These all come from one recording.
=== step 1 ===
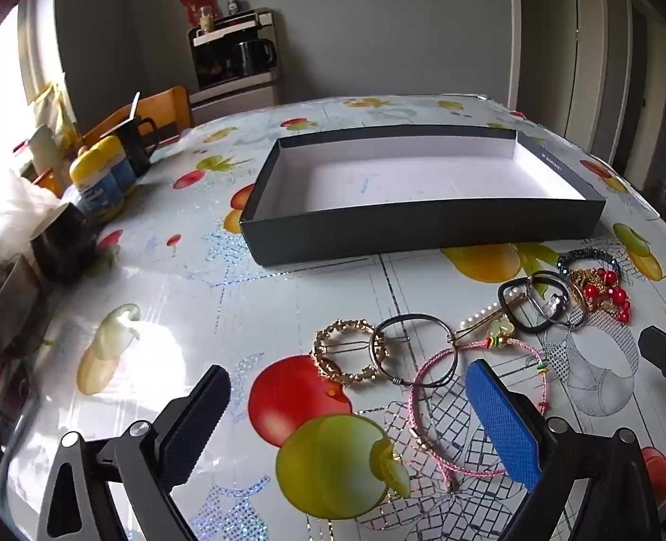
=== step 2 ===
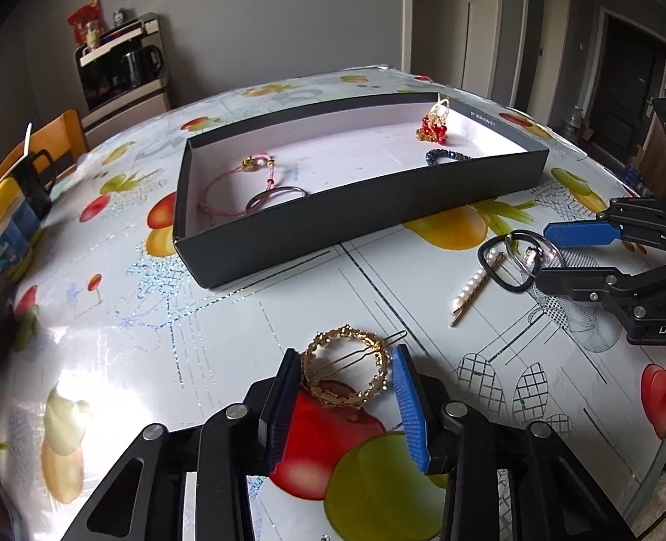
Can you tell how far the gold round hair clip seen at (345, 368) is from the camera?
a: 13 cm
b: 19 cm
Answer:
a
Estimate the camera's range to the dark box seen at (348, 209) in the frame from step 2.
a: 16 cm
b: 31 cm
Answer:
a
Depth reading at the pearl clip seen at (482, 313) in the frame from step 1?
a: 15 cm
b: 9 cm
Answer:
a
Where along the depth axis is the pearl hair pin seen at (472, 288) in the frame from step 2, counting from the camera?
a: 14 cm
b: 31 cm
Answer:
a
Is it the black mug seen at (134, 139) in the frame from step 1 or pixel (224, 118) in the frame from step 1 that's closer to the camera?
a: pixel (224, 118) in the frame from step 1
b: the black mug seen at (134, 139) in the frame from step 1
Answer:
b
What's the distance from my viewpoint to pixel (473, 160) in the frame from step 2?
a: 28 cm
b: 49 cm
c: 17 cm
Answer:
c
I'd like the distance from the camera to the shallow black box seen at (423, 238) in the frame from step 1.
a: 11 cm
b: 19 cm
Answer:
b
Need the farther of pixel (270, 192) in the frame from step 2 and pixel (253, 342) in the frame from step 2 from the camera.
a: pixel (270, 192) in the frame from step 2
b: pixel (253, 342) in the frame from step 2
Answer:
a
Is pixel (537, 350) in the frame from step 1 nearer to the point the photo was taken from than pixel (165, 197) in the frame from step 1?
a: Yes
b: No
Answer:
a
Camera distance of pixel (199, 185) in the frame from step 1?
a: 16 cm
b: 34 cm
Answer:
b
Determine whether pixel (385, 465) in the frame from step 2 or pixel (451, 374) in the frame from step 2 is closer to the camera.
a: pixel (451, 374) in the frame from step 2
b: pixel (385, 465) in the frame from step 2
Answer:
b
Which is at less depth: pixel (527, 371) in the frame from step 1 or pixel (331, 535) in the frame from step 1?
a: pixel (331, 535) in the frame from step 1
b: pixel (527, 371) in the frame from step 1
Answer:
a
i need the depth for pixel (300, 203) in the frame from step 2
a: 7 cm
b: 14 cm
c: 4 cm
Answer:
b
